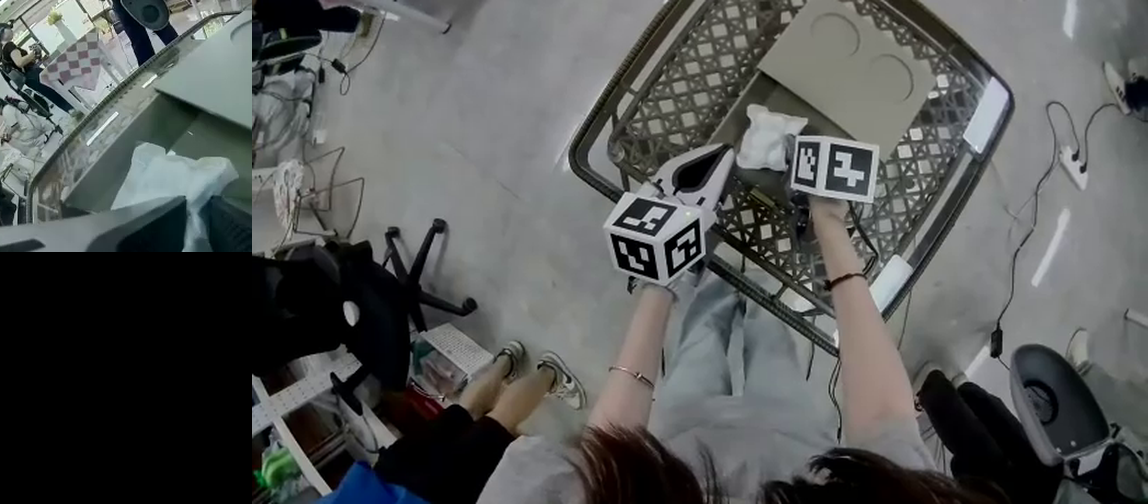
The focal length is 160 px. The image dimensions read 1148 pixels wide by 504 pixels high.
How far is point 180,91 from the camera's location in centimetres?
13.3

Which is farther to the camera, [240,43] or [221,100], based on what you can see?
[240,43]

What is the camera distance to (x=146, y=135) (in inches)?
6.91

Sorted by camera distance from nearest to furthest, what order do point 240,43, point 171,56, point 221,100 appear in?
point 221,100
point 240,43
point 171,56

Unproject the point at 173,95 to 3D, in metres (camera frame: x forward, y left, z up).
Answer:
(0.137, -0.039, 0.026)

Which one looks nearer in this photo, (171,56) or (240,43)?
(240,43)

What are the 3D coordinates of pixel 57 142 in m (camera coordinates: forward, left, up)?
(2.828, 1.099, -0.267)

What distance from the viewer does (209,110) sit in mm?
99

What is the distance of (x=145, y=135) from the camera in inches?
6.91

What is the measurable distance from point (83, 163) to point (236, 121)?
0.263m

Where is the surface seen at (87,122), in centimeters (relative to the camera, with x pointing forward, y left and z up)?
(37.1, 8.1, 0.8)

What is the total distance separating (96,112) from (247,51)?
0.309m

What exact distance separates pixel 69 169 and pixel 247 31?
0.346 m

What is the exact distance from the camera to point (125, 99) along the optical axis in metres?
0.335

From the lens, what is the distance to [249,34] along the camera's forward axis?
0.396 ft

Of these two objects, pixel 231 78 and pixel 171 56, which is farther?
pixel 171 56

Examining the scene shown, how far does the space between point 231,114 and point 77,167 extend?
27.6 cm

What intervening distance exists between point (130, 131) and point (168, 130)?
0.126 feet

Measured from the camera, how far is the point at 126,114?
0.977 ft

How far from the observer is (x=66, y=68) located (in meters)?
1.481

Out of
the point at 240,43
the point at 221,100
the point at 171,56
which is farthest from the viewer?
the point at 171,56

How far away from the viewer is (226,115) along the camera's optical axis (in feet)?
0.286

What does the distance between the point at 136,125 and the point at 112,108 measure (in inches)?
7.08
